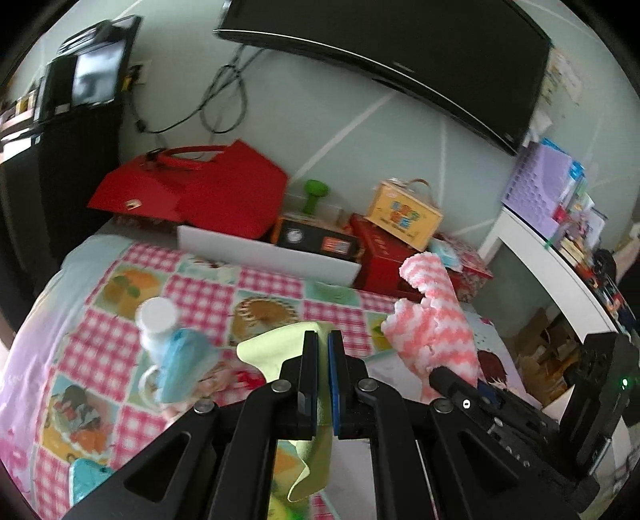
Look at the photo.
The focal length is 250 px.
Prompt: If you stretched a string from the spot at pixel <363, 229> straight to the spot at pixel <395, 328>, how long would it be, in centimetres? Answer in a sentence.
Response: The distance from the spot at pixel <363, 229> to the spot at pixel <395, 328> is 55.6 centimetres.

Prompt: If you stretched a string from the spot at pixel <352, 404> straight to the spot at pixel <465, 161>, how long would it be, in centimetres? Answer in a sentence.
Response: The distance from the spot at pixel <352, 404> to the spot at pixel <465, 161> is 90.2 centimetres.

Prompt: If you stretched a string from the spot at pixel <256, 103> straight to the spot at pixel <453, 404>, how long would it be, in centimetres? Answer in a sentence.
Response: The distance from the spot at pixel <256, 103> to the spot at pixel <453, 404> is 76.6 centimetres.

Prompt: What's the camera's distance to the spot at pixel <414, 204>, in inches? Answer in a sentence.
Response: The spot at pixel <414, 204> has a depth from the camera of 25.2 inches.

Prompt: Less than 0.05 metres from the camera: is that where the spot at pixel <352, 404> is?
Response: no

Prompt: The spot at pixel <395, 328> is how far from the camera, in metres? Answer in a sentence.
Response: From the viewpoint of this photo, the spot at pixel <395, 328> is 0.172 metres away.

